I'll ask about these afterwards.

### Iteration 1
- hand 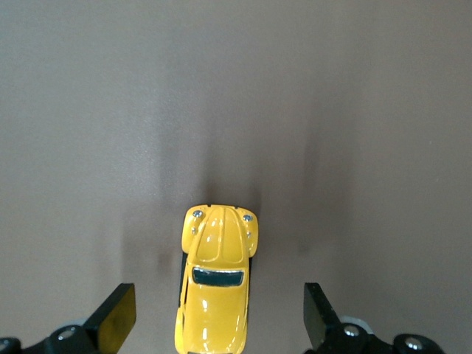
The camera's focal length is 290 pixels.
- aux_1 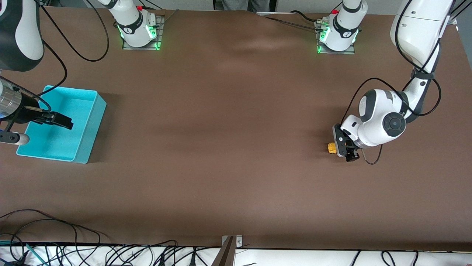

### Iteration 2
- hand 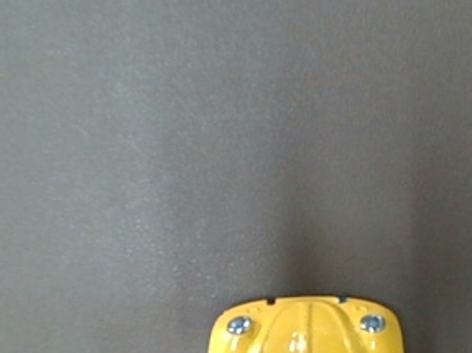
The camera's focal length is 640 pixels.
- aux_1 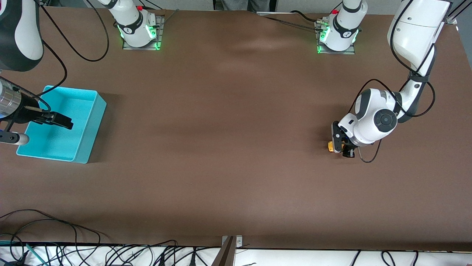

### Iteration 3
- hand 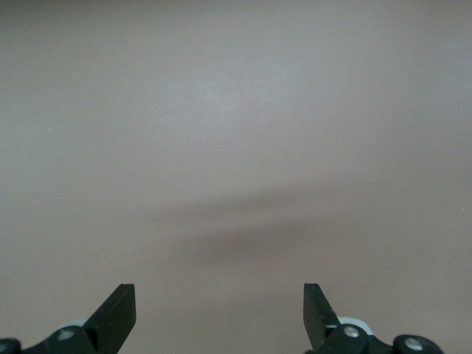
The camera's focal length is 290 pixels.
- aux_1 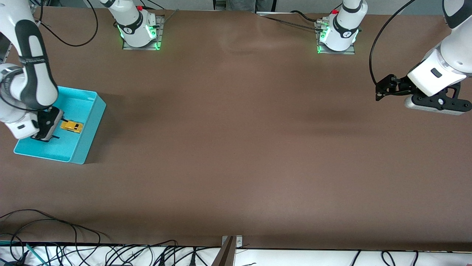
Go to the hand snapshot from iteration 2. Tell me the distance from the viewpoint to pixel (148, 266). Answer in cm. The picture puts pixel (148, 266) at a depth of 16.6 cm.
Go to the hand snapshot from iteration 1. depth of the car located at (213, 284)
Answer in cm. Measured from the camera, the car located at (213, 284) is 16.1 cm away.
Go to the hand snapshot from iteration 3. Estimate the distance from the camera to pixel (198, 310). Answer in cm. The distance from the camera to pixel (198, 310) is 61.0 cm.
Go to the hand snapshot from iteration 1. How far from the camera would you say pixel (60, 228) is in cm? Measured from the camera, pixel (60, 228) is 18.3 cm away.
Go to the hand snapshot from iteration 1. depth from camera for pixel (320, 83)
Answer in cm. The camera sees pixel (320, 83) at a depth of 19.2 cm.
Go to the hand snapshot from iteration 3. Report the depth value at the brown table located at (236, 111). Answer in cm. The camera is separated from the brown table located at (236, 111) by 55.0 cm.
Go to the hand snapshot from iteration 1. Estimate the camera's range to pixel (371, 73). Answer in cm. The camera is separated from pixel (371, 73) by 19.4 cm.
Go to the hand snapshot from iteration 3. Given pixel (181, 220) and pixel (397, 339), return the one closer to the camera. Between pixel (181, 220) and pixel (397, 339), the lens is nearest to pixel (397, 339).
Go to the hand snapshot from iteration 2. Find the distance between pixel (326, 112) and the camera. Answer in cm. In camera coordinates, pixel (326, 112) has a depth of 16.1 cm.
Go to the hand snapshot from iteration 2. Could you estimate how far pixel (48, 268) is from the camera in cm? The distance between the camera and pixel (48, 268) comes out to 16.9 cm.
